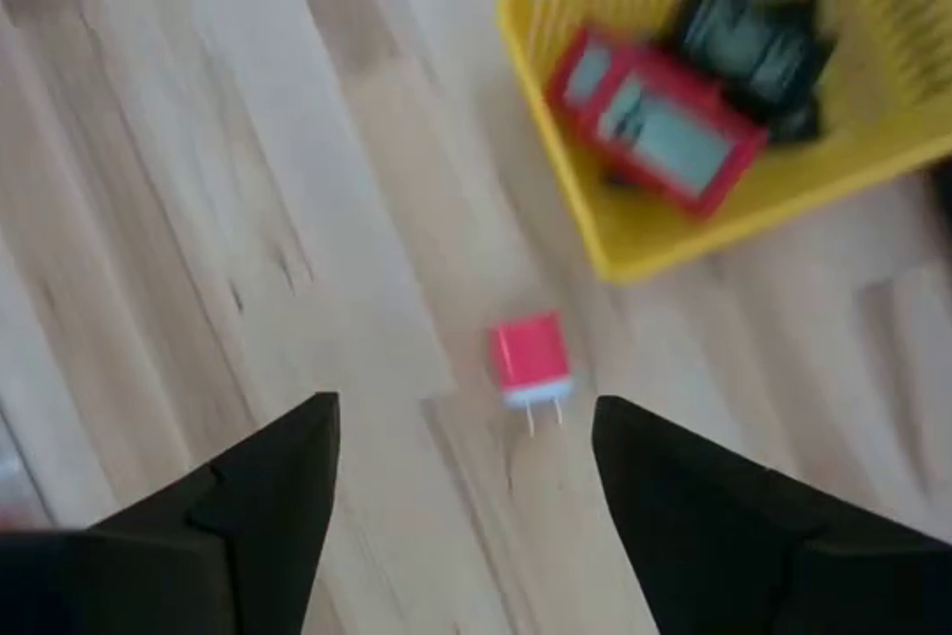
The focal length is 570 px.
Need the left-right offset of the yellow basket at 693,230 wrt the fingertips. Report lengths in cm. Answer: Right: 9.6 centimetres
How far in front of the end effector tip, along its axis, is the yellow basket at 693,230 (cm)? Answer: Approximately 12.2 centimetres
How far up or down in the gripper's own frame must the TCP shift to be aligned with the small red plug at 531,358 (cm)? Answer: Down: 4.5 centimetres
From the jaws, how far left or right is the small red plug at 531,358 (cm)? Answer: Right: 3.8 centimetres
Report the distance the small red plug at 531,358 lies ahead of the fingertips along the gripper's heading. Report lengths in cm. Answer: Approximately 12.7 centimetres
